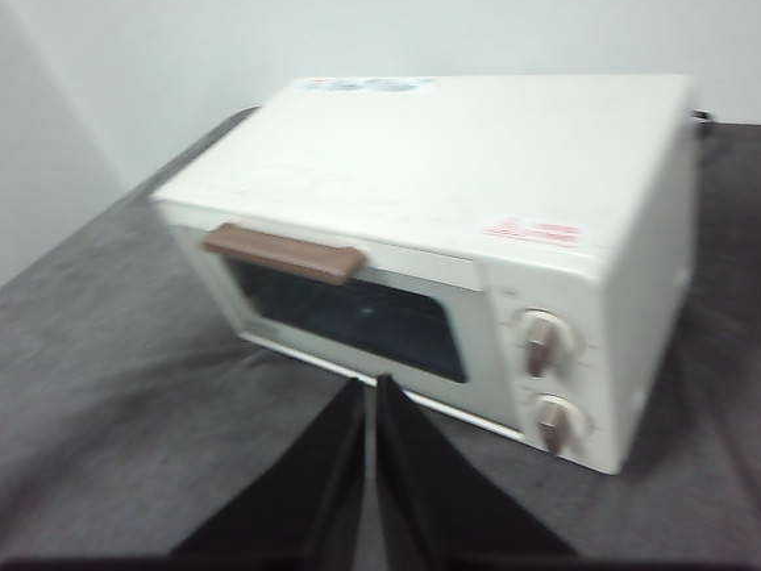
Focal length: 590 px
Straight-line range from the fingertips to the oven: two hundred twenty-one millimetres.
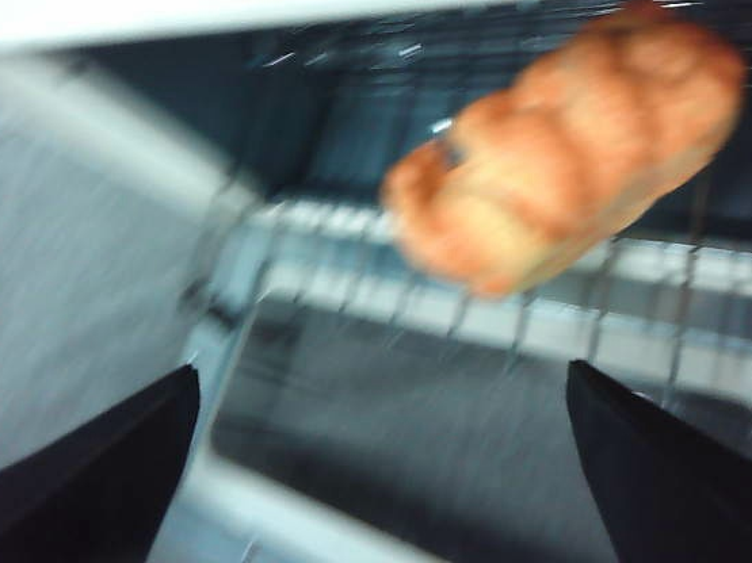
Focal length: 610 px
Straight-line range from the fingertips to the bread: eighty-five millimetres.
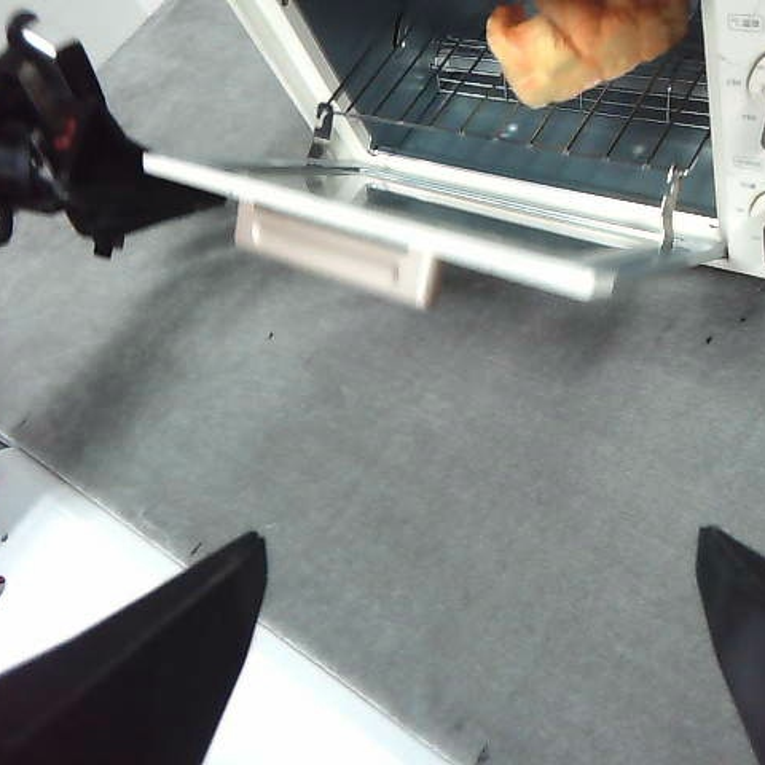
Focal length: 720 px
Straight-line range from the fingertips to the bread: two hundred sixty-four millimetres.
